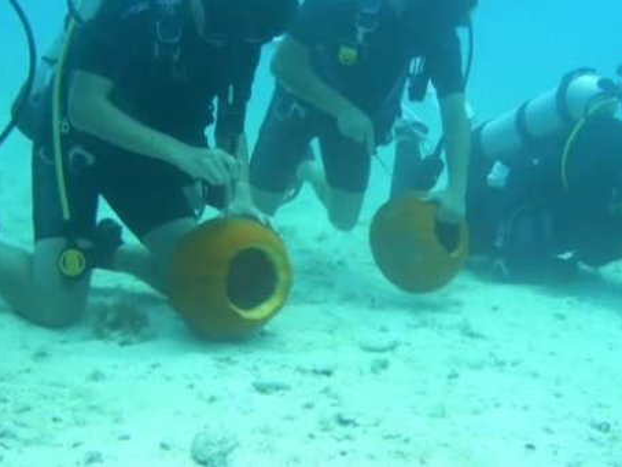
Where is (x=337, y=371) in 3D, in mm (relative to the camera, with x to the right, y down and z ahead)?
(143, 752, 4103)

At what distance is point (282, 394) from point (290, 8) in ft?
6.63

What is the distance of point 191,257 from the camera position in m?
4.25

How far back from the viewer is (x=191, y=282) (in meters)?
4.26

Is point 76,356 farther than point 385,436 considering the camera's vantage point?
Yes

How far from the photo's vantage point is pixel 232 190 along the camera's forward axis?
458 centimetres

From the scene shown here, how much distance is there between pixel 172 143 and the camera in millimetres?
4217

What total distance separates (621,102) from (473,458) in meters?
4.49

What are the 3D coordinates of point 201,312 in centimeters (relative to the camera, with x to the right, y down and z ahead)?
(-62, 45, 431)

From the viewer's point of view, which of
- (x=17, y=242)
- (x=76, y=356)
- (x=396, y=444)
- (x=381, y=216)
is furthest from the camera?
(x=17, y=242)

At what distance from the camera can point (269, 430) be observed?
3.29 m

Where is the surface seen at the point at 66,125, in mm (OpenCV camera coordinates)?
(-1498, -661, 4684)

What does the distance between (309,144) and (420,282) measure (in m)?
2.35

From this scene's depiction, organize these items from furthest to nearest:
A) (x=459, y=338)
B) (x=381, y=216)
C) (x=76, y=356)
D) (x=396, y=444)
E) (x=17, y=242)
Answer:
(x=17, y=242)
(x=381, y=216)
(x=459, y=338)
(x=76, y=356)
(x=396, y=444)

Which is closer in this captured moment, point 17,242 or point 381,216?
point 381,216

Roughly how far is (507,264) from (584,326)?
1480 millimetres

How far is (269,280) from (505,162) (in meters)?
3.56

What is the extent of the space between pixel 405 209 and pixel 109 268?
217 centimetres

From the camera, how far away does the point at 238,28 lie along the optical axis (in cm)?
411

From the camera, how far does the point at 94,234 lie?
4.94 m

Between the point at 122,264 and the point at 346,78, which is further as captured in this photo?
the point at 346,78

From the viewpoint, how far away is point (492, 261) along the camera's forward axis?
718 cm

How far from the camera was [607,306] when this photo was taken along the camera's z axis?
244 inches
